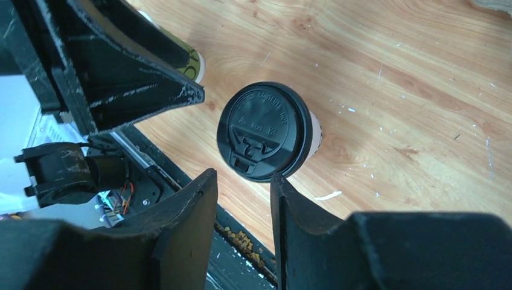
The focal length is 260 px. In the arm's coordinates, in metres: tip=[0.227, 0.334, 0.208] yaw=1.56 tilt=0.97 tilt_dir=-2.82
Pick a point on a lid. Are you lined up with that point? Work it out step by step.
Lid: at (264, 131)
Spot straight below the gripper: (317, 160)
Error right in the image ≈ -0.017 m
Error up in the image ≈ 0.030 m
Image right, in the arm's axes = (cos(yaw), sin(yaw)) = (cos(1.56), sin(1.56)) = (0.011, 1.000)
Image up, in the arm's axes = (-sin(yaw), cos(yaw)) = (-1.000, 0.011)
Move = error right × image right + error up × image up = -0.017 × (0.011, 1.000) + 0.030 × (-1.000, 0.011) = (-0.030, -0.017) m
Goal = tip + move = (0.227, 0.334) + (-0.030, -0.017) = (0.197, 0.317) m
Length of the move = √((-0.030)² + (-0.017)²) = 0.034 m
Lined up (within 0.02 m)? 0.034 ≥ 0.02, so no
